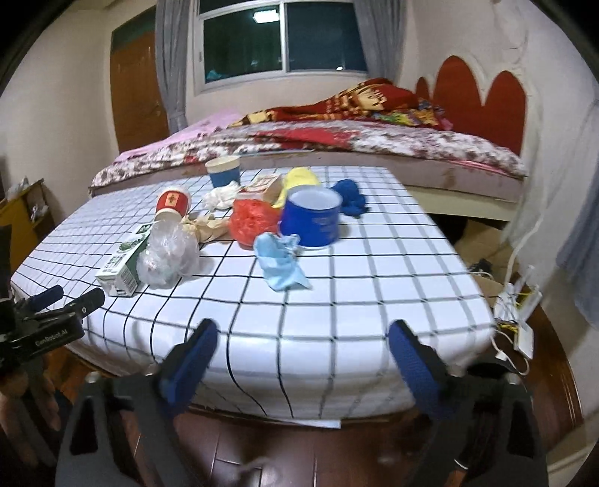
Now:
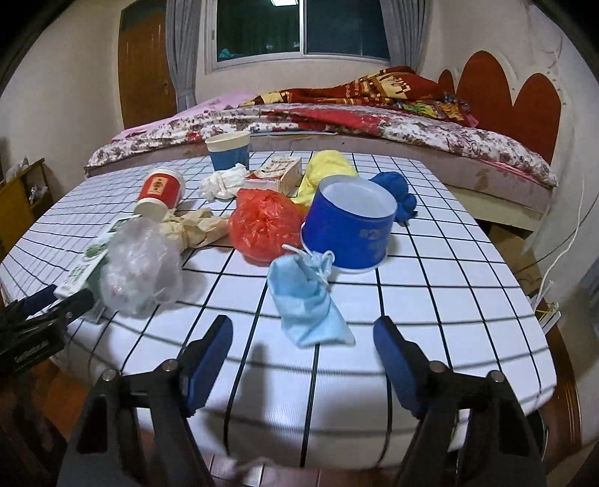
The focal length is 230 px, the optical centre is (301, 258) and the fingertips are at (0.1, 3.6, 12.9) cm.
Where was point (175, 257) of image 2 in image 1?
[194, 244]
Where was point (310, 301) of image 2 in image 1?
[280, 259]
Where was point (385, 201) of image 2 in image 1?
[332, 199]
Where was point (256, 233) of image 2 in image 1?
[247, 227]
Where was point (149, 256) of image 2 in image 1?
[177, 242]
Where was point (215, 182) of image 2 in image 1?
[215, 196]
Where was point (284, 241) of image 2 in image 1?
[266, 230]
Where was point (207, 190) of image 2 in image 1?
[209, 202]
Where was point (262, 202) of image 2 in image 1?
[251, 207]
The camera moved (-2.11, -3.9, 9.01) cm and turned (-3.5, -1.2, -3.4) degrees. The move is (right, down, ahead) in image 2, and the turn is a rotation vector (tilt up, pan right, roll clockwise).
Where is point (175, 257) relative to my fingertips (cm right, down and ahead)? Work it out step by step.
In image 1: (194, 244)
Lens distortion: too large to triangulate
Depth ≈ 15.6 cm
Right of the camera ≈ -9.6 cm
Down from the camera ≈ 0.0 cm
From the fingertips = (right, down, depth) - fingertips = (-9.6, 0.0, 15.6) - (0.1, 3.6, 12.9) = (-9.7, -3.6, 2.7) cm
Would closing now pinch that exact spot? no
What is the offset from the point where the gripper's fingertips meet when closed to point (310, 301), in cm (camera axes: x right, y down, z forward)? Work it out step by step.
In image 1: (280, 259)
Lens distortion: small
Corrected for the turn = (280, 259) rotated by (3.5, 1.2, 3.4) degrees = (285, 244)
Shift in y = 244 - 301 = -57 px
Pixels from centre = 244 - 258 = -14 px
Depth = (focal length * move down - pixels from centre * move ahead) / shift = (230 * (-3.9) - (-14) * 9.01) / (-57) = (-897 - (-126.14)) / (-57) = -770.86 / (-57) = 13.5 cm
Right of the camera = (x - centre x) * depth / focal length = (310 - 301) * 13.5 / 230 = 0.5 cm
Down from the camera = (y - centre y) * depth / focal length = (301 - 258) * 13.5 / 230 = 2.5 cm
From the fingertips = (right, down, depth) - fingertips = (0.5, 2.5, 13.5) - (0.1, 3.6, 12.9) = (0.4, -1.1, 0.6) cm
Would closing now pinch that exact spot? maybe
